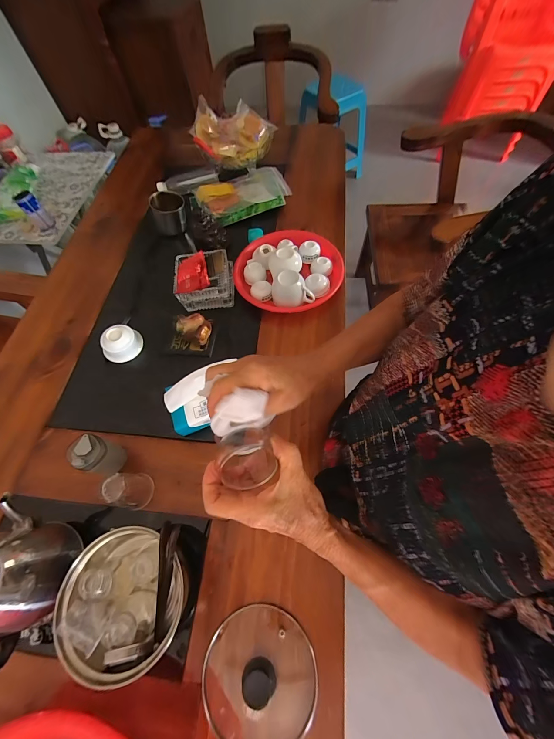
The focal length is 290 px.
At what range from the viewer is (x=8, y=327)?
1134 millimetres

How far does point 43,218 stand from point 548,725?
1557 millimetres

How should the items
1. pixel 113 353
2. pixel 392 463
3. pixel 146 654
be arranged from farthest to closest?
pixel 113 353
pixel 146 654
pixel 392 463

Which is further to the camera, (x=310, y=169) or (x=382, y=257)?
(x=382, y=257)

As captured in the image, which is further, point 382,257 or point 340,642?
point 382,257

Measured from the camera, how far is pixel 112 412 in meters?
0.584

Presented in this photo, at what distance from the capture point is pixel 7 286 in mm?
851

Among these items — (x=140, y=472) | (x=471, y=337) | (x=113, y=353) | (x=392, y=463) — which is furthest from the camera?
(x=113, y=353)

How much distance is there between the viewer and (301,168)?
896 millimetres

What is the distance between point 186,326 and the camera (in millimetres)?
648

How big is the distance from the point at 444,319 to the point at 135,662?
524 millimetres

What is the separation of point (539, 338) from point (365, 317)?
0.217 m

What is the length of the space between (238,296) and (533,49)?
238.6 cm

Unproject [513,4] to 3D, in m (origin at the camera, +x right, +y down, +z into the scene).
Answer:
(1.238, -1.910, 1.533)

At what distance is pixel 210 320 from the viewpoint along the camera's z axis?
0.682m

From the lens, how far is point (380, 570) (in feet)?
0.901

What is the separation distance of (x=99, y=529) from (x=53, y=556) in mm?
128

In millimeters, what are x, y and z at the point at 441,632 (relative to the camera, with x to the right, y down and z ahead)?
(144, 230, 256)

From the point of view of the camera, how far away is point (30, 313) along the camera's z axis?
715mm

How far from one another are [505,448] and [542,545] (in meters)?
0.055

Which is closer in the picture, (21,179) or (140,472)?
(140,472)

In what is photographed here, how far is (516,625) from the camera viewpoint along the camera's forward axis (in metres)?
0.207

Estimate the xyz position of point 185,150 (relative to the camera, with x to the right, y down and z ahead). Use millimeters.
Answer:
(-308, -736, 983)
